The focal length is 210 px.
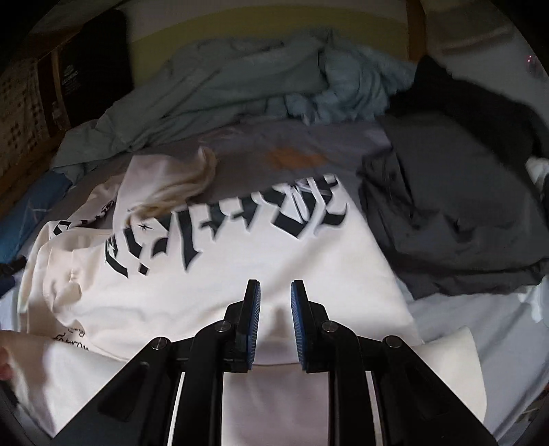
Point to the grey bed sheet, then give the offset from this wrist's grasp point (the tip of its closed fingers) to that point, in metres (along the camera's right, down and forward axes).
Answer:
[292, 144], offset (0.041, -0.245, 0.347)

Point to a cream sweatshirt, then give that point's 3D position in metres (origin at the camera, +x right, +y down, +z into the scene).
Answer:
(240,274), at (-0.029, 0.038, 0.180)

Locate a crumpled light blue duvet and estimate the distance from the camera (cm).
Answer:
(257,79), 52.0 cm

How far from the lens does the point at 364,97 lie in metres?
0.577

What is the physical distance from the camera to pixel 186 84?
0.497 m

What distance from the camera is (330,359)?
0.067 meters

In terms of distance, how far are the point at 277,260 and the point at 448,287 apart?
180 millimetres

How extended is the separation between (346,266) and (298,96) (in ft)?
2.111

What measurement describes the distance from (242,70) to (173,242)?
1.865ft

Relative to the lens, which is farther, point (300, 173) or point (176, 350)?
point (300, 173)

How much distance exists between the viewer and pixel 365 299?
14.1cm

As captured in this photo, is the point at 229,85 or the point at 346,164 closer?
the point at 346,164

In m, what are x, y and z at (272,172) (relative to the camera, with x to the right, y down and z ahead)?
(-0.004, -0.110, 0.384)

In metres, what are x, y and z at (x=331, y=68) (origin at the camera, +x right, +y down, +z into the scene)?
(0.196, -0.561, 0.547)

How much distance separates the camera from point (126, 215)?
21.3 cm

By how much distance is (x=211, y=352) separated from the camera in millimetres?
64

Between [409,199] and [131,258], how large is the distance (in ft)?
1.052

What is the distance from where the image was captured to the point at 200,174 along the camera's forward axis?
0.343 metres

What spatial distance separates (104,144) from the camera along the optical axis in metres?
0.566

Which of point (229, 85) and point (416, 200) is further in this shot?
point (229, 85)
